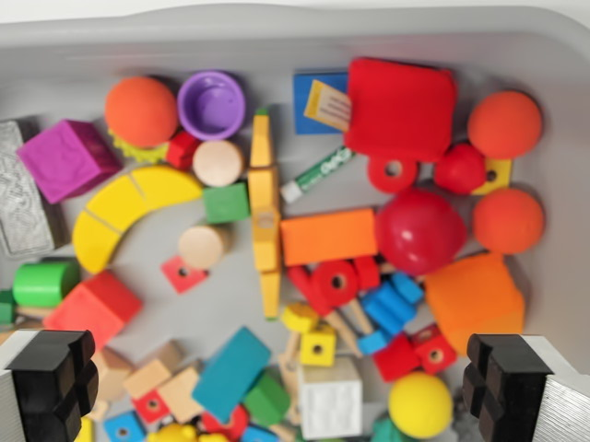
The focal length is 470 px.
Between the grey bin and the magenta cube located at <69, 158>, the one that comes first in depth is the grey bin.
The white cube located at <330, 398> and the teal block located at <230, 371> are 101 millimetres apart.
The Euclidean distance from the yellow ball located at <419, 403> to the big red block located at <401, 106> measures 277 millimetres.
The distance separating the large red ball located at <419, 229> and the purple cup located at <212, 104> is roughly 223 millimetres.
